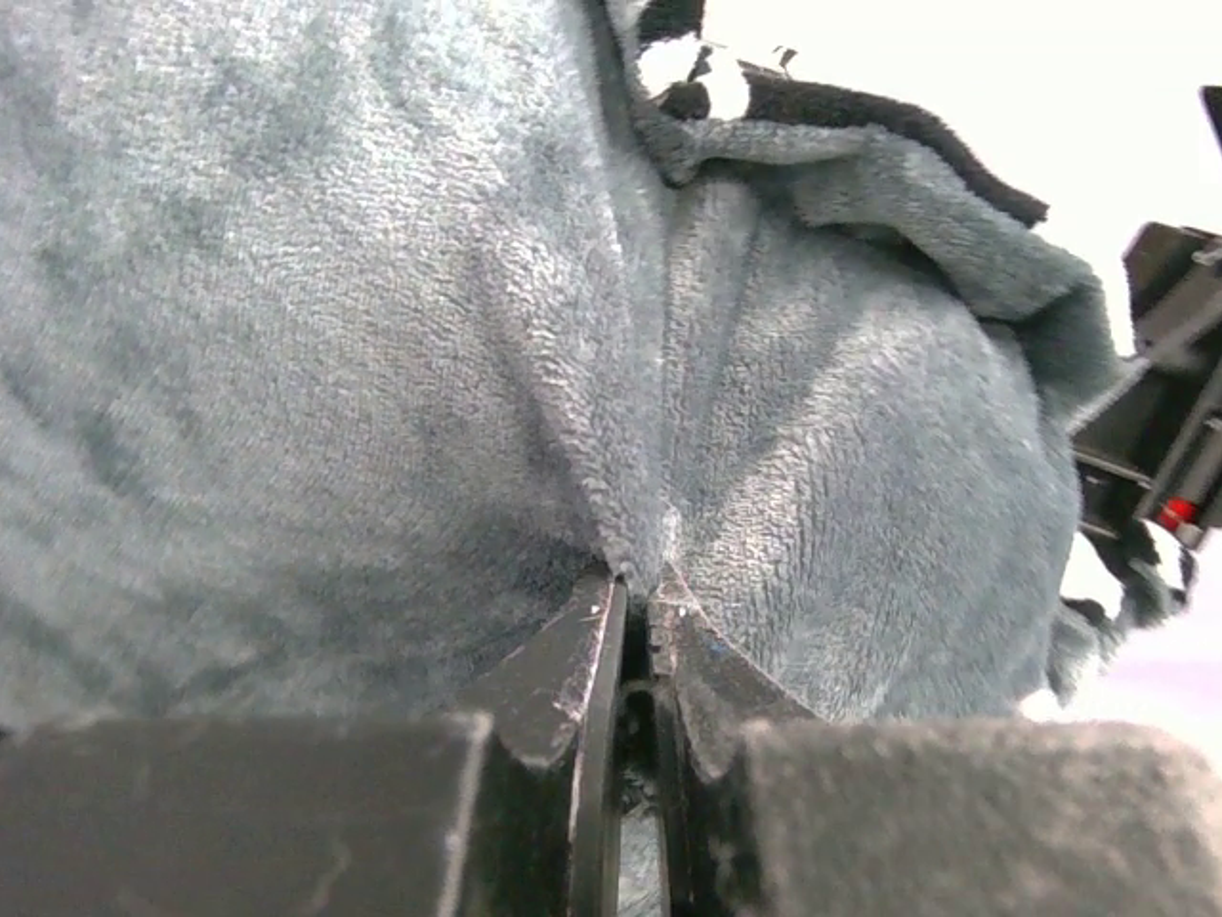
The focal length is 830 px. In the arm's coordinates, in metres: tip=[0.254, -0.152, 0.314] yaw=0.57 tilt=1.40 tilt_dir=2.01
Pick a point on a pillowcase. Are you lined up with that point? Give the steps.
Pillowcase: pixel (335, 346)
Spot straight below the gripper: (636, 565)
Offset right in the image ≈ -0.060 m
Offset up in the image ≈ 0.019 m
Image right, in the arm's axes = (cos(yaw), sin(yaw)) = (cos(0.57), sin(0.57)) = (0.842, 0.540)
Image up, in the arm's axes = (-sin(yaw), cos(yaw)) = (-0.540, 0.842)
Move = offset right × image right + offset up × image up = -0.060 × (0.842, 0.540) + 0.019 × (-0.540, 0.842) = (-0.061, -0.016) m
New position = tip + move = (0.254, -0.152) + (-0.061, -0.016) = (0.193, -0.168) m
Length of the move = √((-0.061)² + (-0.016)²) = 0.063 m
Lined up (within 0.02 m)? 0.063 ≥ 0.02, so no
